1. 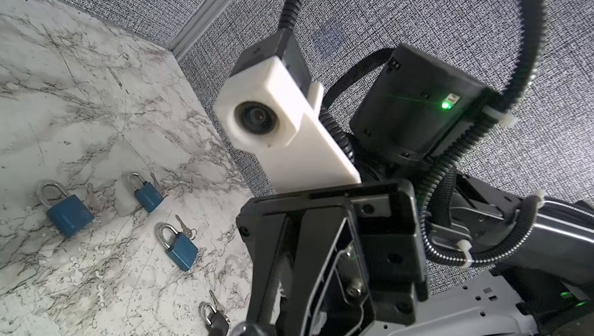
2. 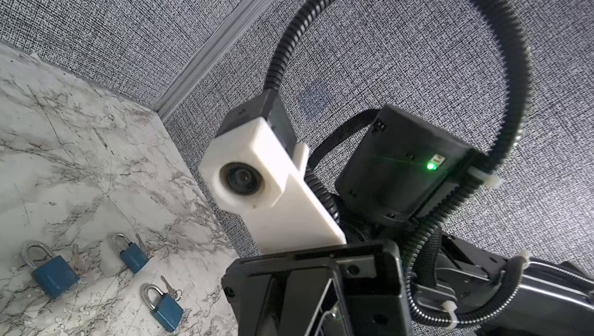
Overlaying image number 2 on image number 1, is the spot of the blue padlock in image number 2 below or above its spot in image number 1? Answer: below
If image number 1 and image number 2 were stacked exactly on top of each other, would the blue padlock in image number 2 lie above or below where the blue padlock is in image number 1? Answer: below
